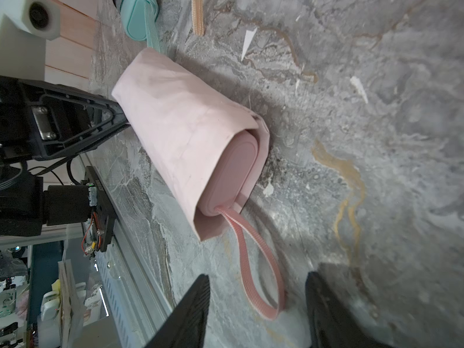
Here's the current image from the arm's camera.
I need to point straight at the handle at pixel 268,311. How much left/right, how much up/down?
Shift it 0.4 centimetres right and 2.7 centimetres down.
